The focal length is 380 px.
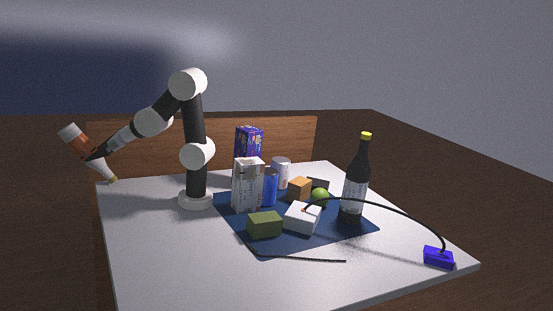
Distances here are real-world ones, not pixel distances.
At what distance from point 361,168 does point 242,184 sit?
1.223ft

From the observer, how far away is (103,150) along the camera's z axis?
117.6cm

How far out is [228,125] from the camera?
1.633 metres

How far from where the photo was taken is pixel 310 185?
136.8 cm

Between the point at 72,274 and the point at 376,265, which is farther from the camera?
the point at 72,274

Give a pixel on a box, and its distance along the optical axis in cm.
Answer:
(247, 184), 119.6 cm

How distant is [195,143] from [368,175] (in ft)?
1.763

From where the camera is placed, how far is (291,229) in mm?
1165

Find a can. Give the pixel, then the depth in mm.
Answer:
[270, 187], 1260 mm

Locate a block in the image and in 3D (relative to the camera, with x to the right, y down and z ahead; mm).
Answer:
(299, 189), at (77, 117, 1311)

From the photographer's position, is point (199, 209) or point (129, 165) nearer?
point (199, 209)

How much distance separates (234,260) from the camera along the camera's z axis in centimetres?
100.3

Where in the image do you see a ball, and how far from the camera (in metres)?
(318, 195), 1.298 metres

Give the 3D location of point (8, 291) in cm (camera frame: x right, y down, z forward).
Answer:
(-143.5, 72.8, 204.7)

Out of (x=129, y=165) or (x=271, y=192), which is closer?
(x=271, y=192)

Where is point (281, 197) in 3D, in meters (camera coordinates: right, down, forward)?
(0.017, 0.151, 1.365)

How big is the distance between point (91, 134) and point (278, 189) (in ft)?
2.334

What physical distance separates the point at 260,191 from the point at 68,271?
5.390 feet

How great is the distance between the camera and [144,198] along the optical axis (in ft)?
4.104

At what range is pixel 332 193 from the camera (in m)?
1.450

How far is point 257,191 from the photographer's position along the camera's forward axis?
1.224 m
